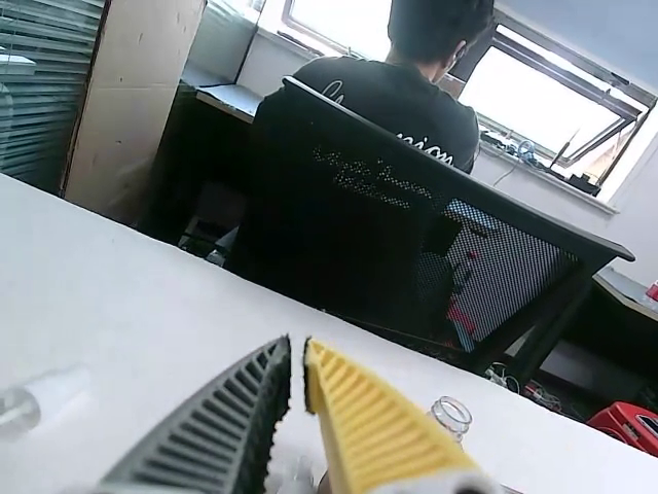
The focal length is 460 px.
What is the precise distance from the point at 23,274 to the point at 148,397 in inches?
5.84

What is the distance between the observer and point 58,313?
0.330 m

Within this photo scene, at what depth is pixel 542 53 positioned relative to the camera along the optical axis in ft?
6.837

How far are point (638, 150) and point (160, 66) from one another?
205.8 cm

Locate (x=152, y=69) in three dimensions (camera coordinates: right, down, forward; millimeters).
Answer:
(-464, -467, 1216)

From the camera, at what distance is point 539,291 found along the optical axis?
66.0cm

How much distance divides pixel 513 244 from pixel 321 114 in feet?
0.976

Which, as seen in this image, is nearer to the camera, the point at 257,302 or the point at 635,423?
the point at 257,302

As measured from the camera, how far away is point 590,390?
2.228 metres

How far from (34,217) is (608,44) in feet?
7.612

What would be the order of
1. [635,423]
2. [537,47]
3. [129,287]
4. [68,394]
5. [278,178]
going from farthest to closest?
1. [537,47]
2. [635,423]
3. [278,178]
4. [129,287]
5. [68,394]

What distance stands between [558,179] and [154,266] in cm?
219.1

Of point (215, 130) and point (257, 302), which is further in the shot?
point (215, 130)

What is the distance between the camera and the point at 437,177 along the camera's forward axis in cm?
56.8

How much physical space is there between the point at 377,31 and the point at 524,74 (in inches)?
27.89

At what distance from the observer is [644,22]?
1.955 m

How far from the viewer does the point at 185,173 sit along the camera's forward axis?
181.0 centimetres

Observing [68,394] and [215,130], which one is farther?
[215,130]

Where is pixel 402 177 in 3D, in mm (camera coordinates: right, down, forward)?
(90, -89, 577)

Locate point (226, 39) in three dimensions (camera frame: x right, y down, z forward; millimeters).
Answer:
(-398, -804, 1792)

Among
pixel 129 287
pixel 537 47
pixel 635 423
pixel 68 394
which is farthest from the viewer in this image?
pixel 537 47

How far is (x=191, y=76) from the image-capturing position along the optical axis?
164.7cm

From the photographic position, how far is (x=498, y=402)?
470 millimetres
